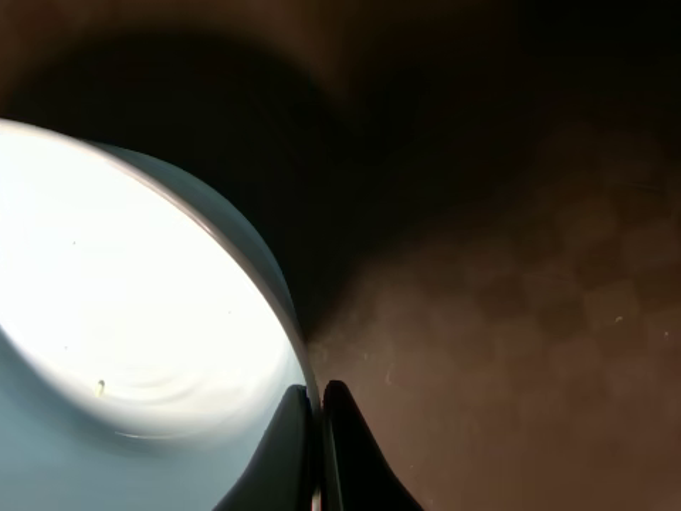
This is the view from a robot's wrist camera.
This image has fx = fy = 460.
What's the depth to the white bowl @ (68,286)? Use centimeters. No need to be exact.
12 cm
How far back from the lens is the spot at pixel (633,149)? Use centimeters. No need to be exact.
11 cm
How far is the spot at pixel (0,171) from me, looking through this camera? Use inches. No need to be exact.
4 in
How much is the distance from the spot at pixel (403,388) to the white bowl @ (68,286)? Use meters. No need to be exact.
0.10 m
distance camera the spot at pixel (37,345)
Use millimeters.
129 mm
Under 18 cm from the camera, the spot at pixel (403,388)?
yes
